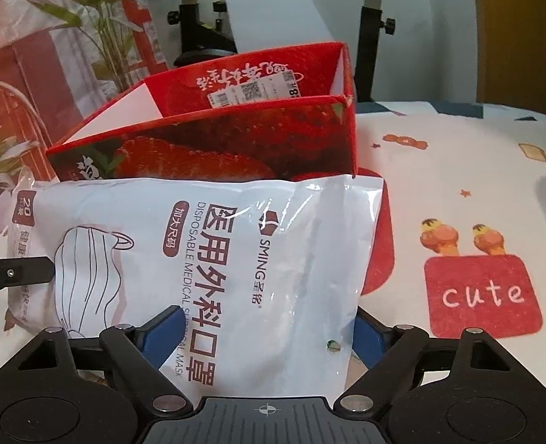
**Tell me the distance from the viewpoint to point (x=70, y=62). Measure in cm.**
57.0cm.

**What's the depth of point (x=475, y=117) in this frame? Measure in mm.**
421mm.

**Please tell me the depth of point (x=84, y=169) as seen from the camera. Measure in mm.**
278mm.

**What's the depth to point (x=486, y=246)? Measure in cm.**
23.2cm.

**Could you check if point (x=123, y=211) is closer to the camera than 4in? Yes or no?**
No.

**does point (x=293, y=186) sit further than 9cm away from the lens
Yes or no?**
Yes.

